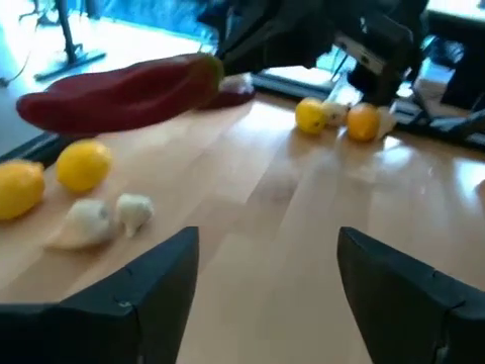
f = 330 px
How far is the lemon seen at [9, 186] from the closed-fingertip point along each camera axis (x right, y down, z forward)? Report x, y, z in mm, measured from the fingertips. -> (-234, -18, 205)
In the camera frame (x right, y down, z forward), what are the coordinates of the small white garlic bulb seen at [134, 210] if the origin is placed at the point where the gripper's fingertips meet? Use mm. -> (-115, 7, 218)
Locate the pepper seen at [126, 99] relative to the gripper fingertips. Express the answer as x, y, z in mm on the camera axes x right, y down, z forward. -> (-76, -69, 81)
